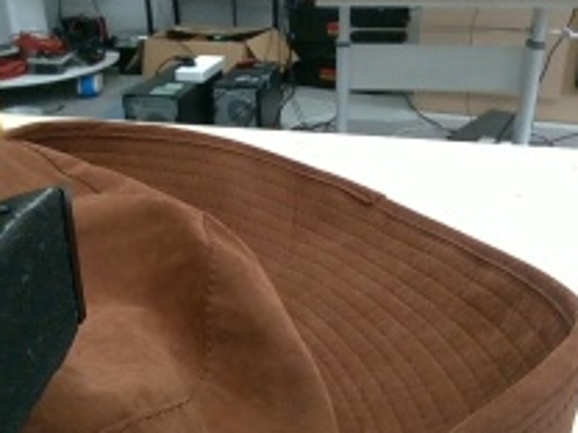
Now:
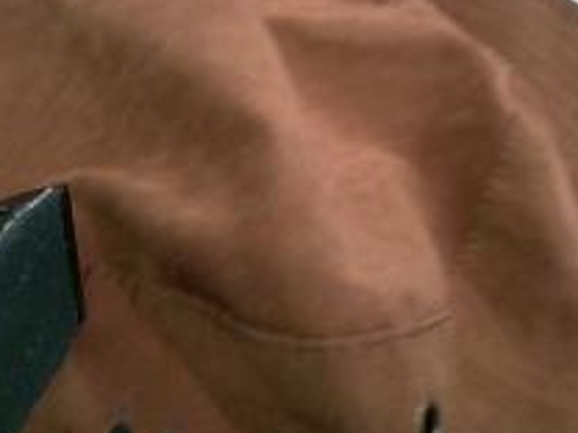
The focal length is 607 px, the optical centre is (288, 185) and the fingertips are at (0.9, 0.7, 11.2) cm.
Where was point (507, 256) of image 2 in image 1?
[237, 350]
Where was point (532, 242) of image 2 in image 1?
[250, 333]
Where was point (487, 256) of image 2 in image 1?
[225, 357]
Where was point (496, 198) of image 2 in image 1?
[216, 310]
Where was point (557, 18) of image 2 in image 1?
[256, 166]
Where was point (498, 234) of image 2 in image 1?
[226, 336]
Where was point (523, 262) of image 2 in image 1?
[249, 349]
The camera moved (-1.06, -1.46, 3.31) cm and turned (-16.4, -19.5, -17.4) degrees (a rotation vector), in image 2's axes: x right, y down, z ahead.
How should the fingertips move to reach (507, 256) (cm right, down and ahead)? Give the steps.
Match in image 1: (237, 350)
Lens distortion: small
With the camera's turn undone = (237, 350) rotated by (16.4, 19.5, 17.4) degrees = (423, 184)
Parallax in x = 423 - 507 = -84 px
Pixels from centre = 423 - 288 = 135 px
Depth = (focal length · move right - pixels from centre · move ahead) / parallax = (607 · (-1.06) - 135 · 3.31) / (-84) = (-643.42 - 446.85) / (-84) = -1090.27 / (-84) = 13.0 cm
Right of the camera = (x - centre x) · depth / focal length = (507 - 288) · 13.0 / 607 = 4.7 cm
Down from the camera = (y - centre y) · depth / focal length = (256 - 185) · 13.0 / 607 = 1.5 cm
From the fingertips = (right, down, depth) - fingertips = (4.7, 1.5, 13.0) - (0.9, 0.7, 11.2) = (3.8, 0.8, 1.8) cm
Is that point where the fingertips would close? maybe
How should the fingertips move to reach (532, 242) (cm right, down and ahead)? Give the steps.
Match in image 1: (250, 333)
Lens distortion: small
With the camera's turn undone = (250, 333) rotated by (16.4, 19.5, 17.4) degrees = (441, 173)
Parallax in x = 441 - 532 = -91 px
Pixels from centre = 441 - 288 = 153 px
Depth = (focal length · move right - pixels from centre · move ahead) / parallax = (607 · (-1.06) - 153 · 3.31) / (-91) = (-643.42 - 506.43) / (-91) = -1149.85 / (-91) = 12.6 cm
Right of the camera = (x - centre x) · depth / focal length = (532 - 288) · 12.6 / 607 = 5.1 cm
Down from the camera = (y - centre y) · depth / focal length = (242 - 185) · 12.6 / 607 = 1.2 cm
From the fingertips = (right, down, depth) - fingertips = (5.1, 1.2, 12.6) - (0.9, 0.7, 11.2) = (4.2, 0.5, 1.4) cm
Is that point where the fingertips would close? maybe
